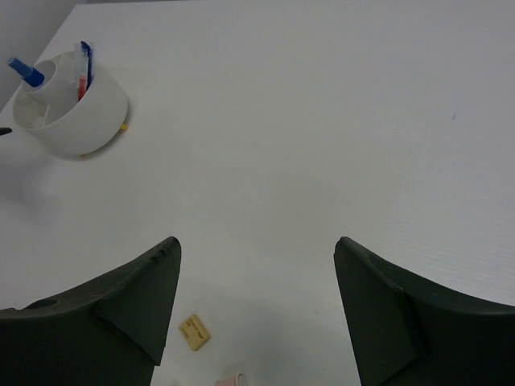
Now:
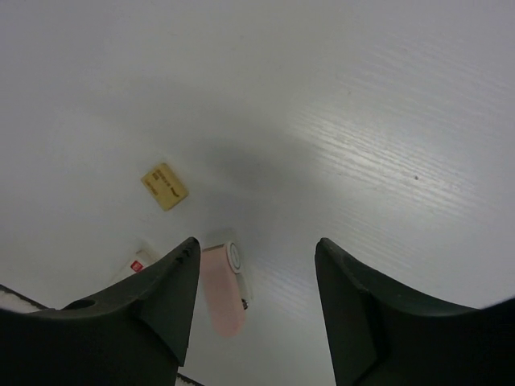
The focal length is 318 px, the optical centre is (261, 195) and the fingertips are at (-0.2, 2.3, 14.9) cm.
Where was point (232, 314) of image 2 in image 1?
out of view
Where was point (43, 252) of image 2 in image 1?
out of view
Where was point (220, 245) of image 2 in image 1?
[230, 377]
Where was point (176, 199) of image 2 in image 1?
[201, 340]
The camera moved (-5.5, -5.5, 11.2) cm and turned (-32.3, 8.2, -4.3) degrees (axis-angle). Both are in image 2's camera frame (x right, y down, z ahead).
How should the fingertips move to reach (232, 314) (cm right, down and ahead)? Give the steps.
In image 1: out of view, so can't triangulate
Depth ≈ 22.0 cm
Right of the camera = (x − centre x) × depth / focal length = (232 − 261) × 22.0 / 318 = -2.0 cm
Down from the camera = (y − centre y) × depth / focal length = (314 − 195) × 22.0 / 318 = 8.2 cm
Offset = (right, down, depth) − fingertips = (-2.0, 8.2, 22.0) − (-0.2, 2.3, 14.9) = (-1.8, 5.9, 7.1) cm
Would closing now pinch that exact spot? no
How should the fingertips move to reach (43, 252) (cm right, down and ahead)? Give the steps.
In image 1: out of view, so can't triangulate
Depth ≈ 27.6 cm
Right of the camera ≈ -19.3 cm
Down from the camera ≈ 5.1 cm
Offset = (right, down, depth) − fingertips = (-19.3, 5.1, 27.6) − (-0.2, 2.3, 14.9) = (-19.1, 2.8, 12.7) cm
Would closing now pinch that exact spot? no
